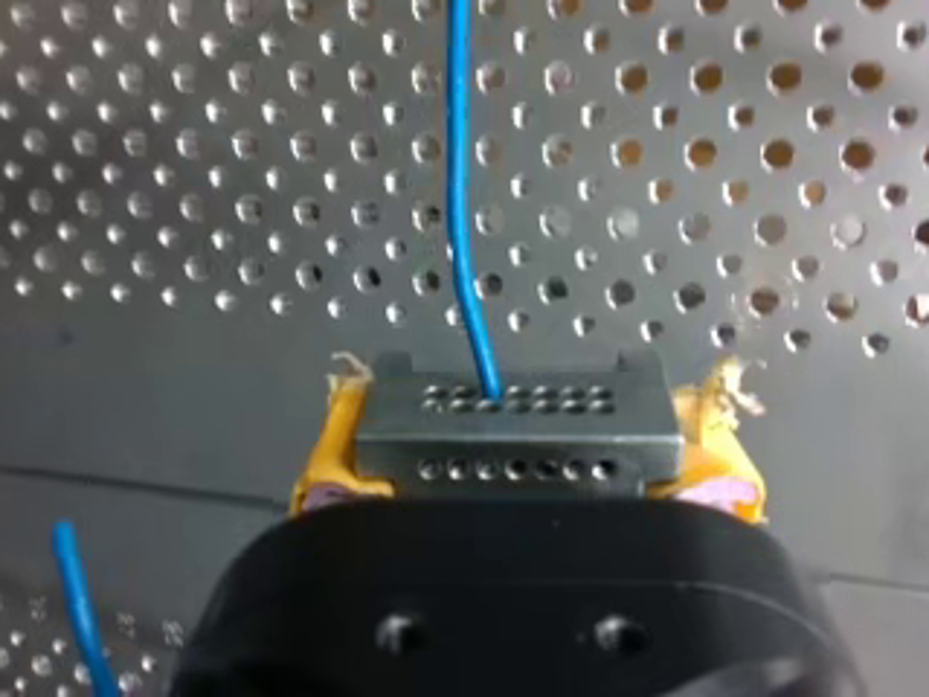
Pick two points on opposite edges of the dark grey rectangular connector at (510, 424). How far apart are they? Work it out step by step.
True span ≈ 4.2 cm
Edges: (361, 424), (674, 424)
Span in the image = 674 - 361 = 313 px
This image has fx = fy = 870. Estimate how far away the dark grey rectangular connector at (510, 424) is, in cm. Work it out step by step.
Depth = focal length · true span / span in the image = 870 · 4.2 / 313 = 11.7 cm
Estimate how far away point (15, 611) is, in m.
0.339
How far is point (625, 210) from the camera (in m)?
0.249
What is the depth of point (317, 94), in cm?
26.5
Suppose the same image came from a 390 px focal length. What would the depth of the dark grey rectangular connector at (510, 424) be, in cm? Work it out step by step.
Depth = focal length · true span / span in the image = 390 · 4.2 / 313 = 5.2 cm
